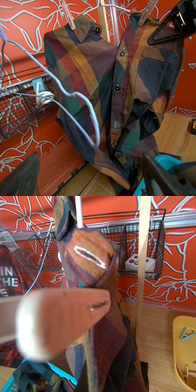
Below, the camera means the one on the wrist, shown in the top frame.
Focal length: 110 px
distance from fingertips to the pale clothespin located at (144, 14) (mm) = 320
